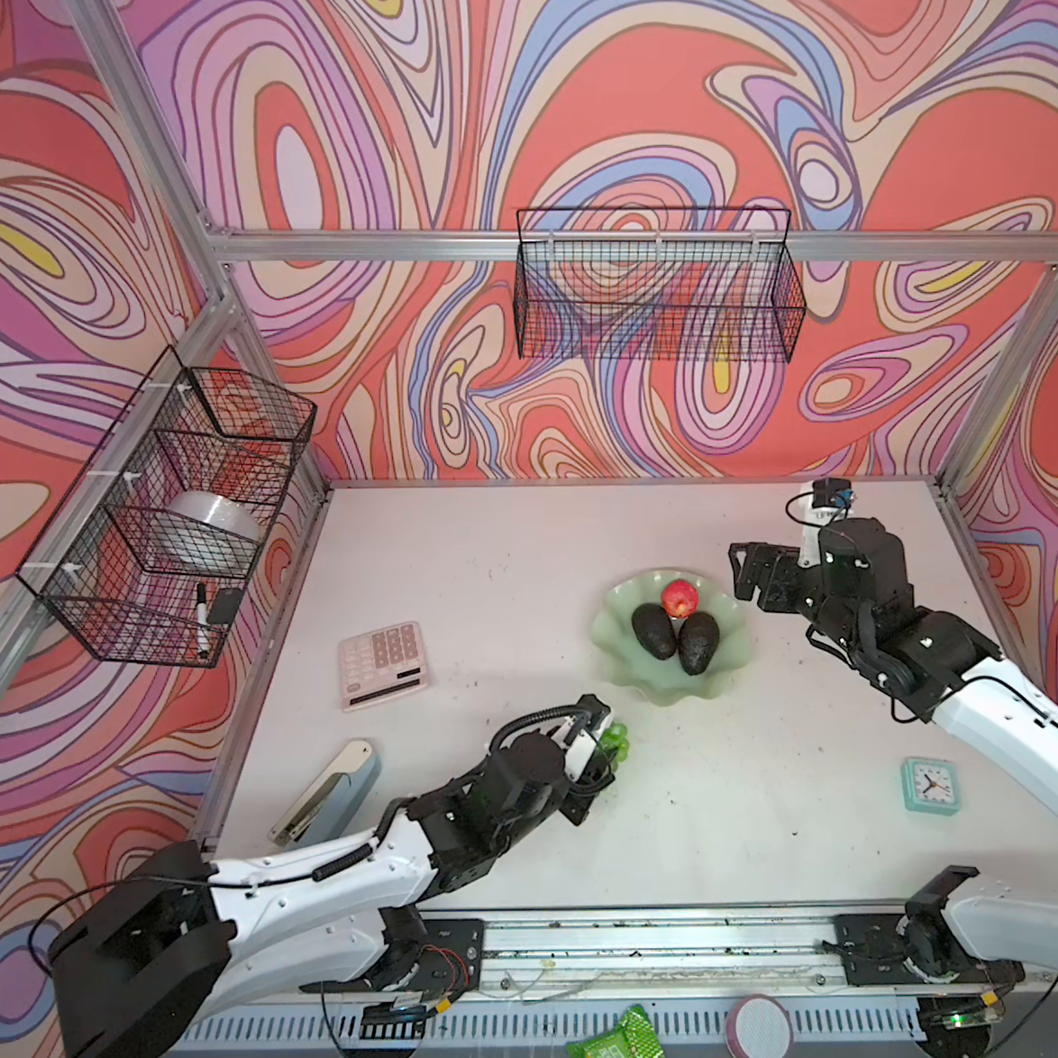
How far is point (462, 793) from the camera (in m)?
0.659
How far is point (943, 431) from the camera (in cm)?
121.7
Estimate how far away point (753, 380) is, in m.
1.126
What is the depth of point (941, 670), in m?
0.524
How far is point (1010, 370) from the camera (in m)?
1.078
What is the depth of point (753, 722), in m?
0.936
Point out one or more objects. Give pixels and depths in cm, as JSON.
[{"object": "red fake apple", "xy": [680, 599], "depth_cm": 98.3}, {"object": "pink white calculator", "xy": [395, 663], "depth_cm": 96.9}, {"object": "small teal alarm clock", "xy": [931, 785], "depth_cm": 85.7}]
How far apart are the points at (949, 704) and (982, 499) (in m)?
0.825
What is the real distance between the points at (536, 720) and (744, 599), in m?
0.266
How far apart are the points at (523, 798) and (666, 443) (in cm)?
76.7
